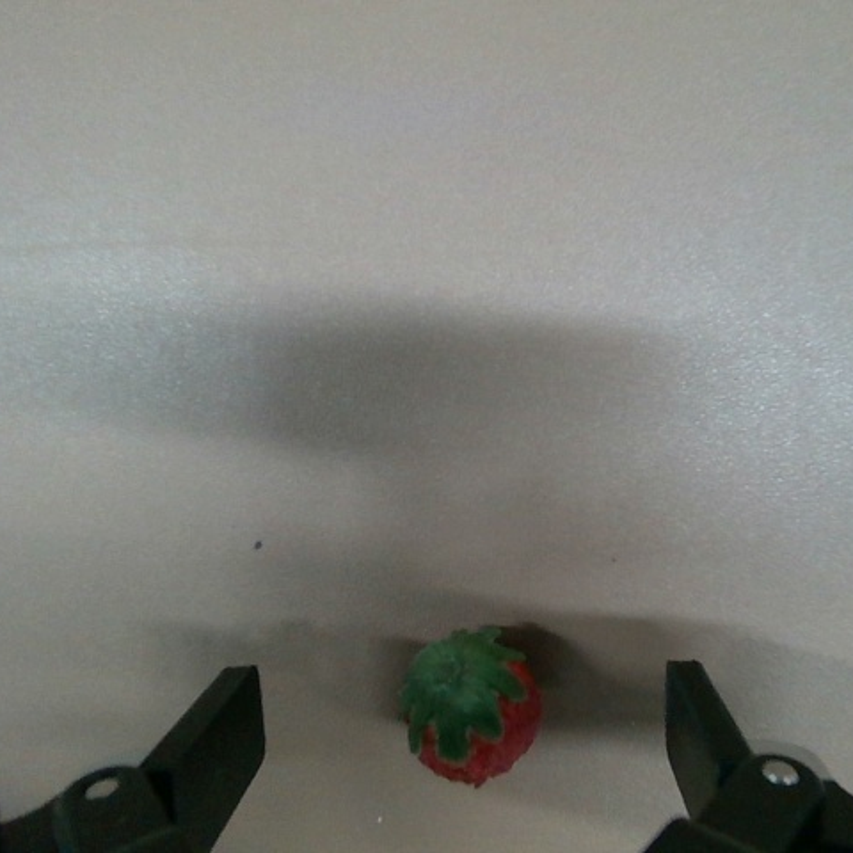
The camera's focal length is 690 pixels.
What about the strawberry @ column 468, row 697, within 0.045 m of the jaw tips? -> yes
